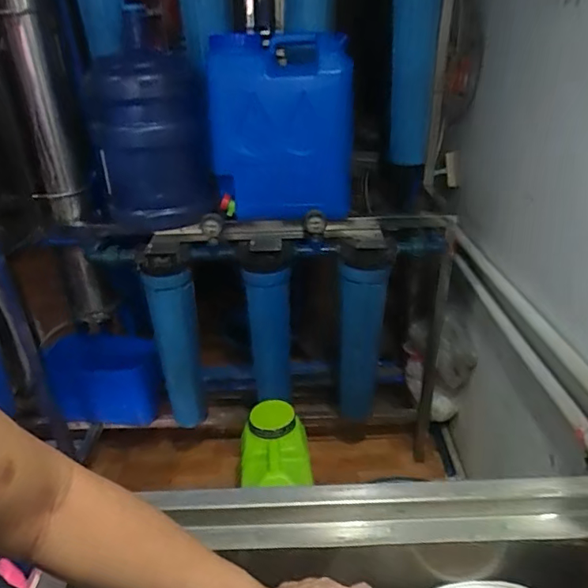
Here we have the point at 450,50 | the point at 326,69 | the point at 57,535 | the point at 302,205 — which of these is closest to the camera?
the point at 57,535

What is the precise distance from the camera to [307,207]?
46.59 inches

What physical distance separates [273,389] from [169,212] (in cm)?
59.5

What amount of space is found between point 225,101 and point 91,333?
0.936 m

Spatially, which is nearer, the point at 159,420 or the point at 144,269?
the point at 144,269

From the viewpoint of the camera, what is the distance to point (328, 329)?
160.8 cm

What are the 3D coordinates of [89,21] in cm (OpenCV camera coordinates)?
(-44.8, -59.7, 112.3)

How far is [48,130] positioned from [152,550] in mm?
1063

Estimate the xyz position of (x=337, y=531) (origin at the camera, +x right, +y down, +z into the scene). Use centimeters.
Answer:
(4.4, 24.3, 52.5)

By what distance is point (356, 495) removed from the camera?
1.753 feet

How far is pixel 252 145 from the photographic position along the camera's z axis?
1126mm

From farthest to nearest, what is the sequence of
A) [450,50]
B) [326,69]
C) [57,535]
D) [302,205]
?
[450,50]
[302,205]
[326,69]
[57,535]

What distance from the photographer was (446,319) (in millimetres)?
1483

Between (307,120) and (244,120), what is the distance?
5.42 inches

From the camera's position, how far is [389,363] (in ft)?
5.900

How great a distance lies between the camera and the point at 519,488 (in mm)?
532

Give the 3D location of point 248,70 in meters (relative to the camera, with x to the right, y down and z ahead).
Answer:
(-0.097, -0.479, 1.097)

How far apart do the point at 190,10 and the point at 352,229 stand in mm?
609

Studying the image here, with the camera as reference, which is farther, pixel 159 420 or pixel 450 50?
pixel 159 420

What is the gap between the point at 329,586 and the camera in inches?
18.61

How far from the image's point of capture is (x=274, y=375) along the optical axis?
56.66 inches

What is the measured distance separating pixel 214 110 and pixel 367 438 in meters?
1.185

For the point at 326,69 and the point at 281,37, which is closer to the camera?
the point at 326,69
